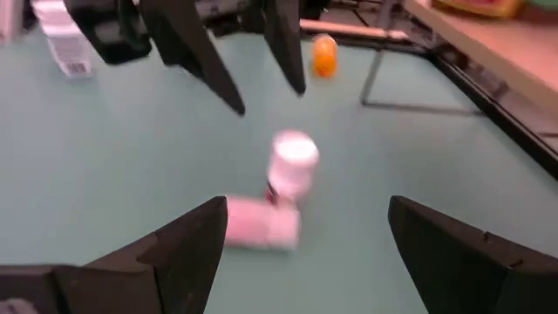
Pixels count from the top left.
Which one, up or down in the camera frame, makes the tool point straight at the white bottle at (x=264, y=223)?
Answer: down
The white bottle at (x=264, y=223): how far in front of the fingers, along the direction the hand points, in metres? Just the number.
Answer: 0.085
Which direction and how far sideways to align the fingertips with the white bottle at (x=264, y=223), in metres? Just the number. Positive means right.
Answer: -0.022
